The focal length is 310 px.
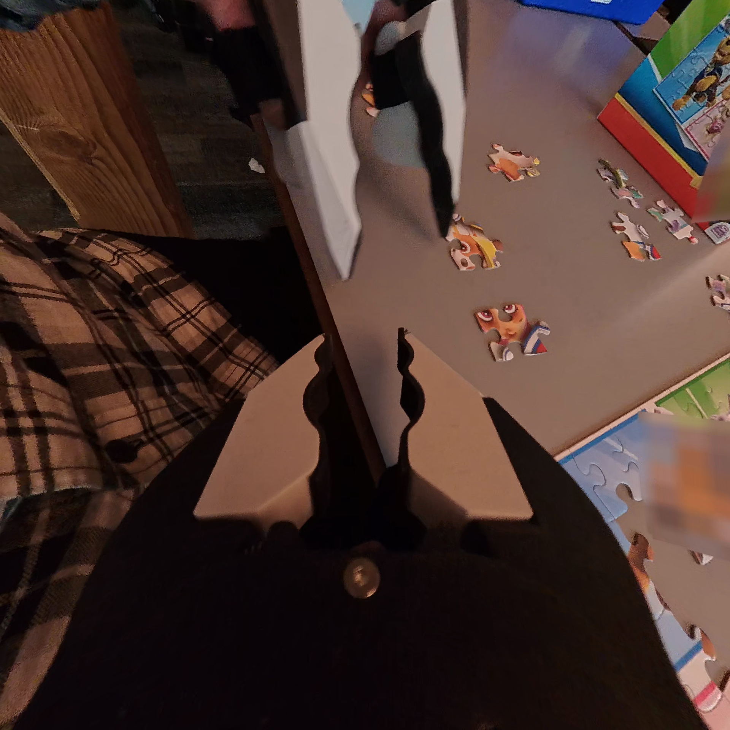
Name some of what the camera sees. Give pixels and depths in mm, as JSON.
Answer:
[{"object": "box", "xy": [671, 118], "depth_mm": 284}, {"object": "wooden post", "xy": [79, 118], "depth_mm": 468}, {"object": "checked shirt", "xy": [99, 335], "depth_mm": 147}]

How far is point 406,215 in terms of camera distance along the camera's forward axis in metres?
0.22

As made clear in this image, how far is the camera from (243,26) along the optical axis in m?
0.11

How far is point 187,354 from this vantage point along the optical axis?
0.802 ft

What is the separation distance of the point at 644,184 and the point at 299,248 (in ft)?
1.18

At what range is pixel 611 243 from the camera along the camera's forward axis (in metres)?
0.26

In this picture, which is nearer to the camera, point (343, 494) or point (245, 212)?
point (343, 494)

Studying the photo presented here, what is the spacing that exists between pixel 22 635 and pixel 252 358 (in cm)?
20.8

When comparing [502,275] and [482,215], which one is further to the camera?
[482,215]

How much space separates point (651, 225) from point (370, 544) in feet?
1.21

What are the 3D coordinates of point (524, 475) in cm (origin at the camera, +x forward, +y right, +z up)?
(7.0, 3.7, -2.5)

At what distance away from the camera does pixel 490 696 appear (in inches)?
1.51

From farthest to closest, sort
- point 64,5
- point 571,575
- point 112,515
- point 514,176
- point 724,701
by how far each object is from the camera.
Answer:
point 514,176 > point 64,5 > point 724,701 > point 112,515 > point 571,575

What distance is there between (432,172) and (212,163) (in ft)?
4.16

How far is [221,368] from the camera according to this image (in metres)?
0.26

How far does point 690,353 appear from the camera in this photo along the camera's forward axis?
229 millimetres

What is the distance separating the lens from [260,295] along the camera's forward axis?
0.985 ft

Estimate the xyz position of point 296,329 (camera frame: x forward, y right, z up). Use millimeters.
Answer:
(305, -68, 35)
